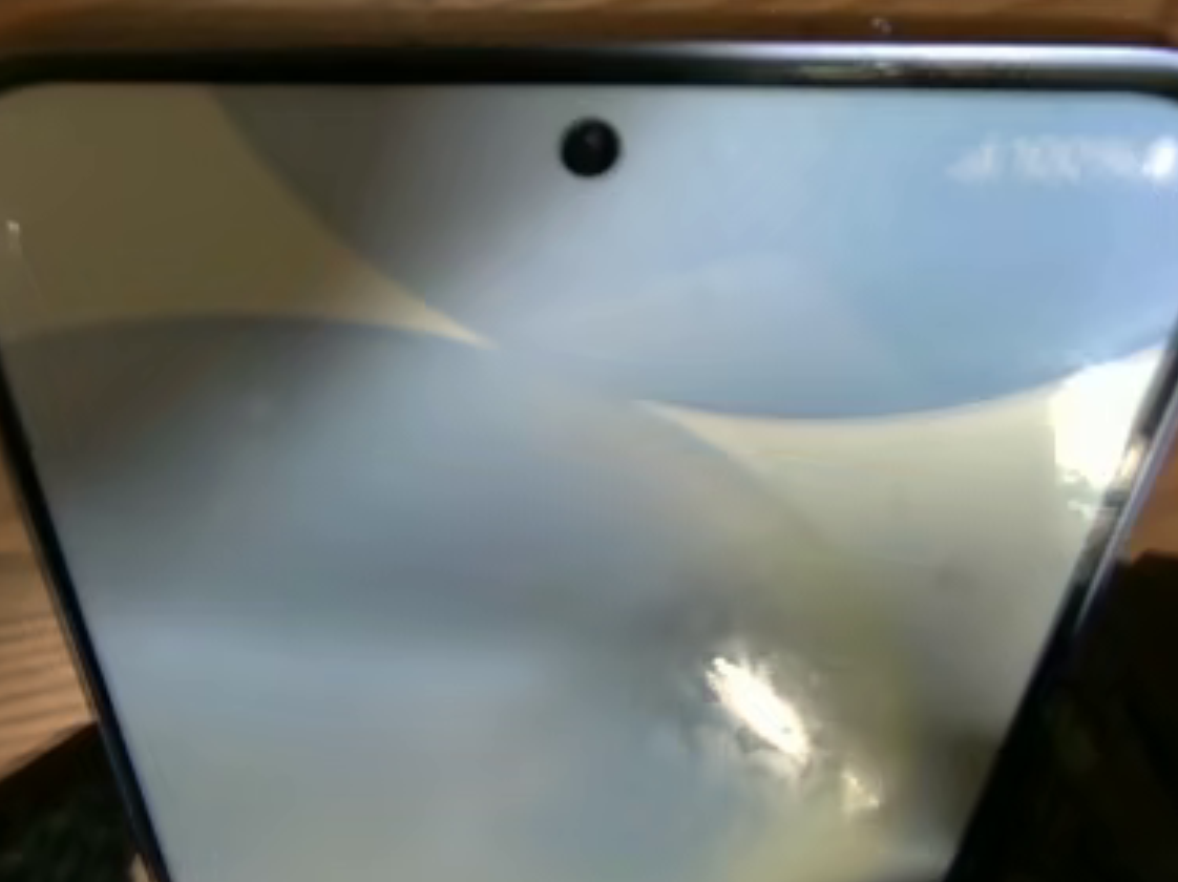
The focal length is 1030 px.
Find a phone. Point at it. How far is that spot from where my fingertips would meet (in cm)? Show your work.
Where the fingertips would meet: pixel (518, 777), depth ≈ 9.5 cm
Phone: pixel (584, 385), depth ≈ 6.9 cm
Forward = object depth − fingertip depth = 6.9 − 9.5 = -2.6 cm
Right of the fingertips ≈ 0.5 cm
Down from the fingertips ≈ -3.6 cm
Distance = √(forward² + right² + down²) = √((-2.6)² + 0.5² + (-3.6)²) = 4.5 cm
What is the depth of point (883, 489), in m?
0.07
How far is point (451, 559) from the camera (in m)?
0.08
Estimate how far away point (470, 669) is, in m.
0.08
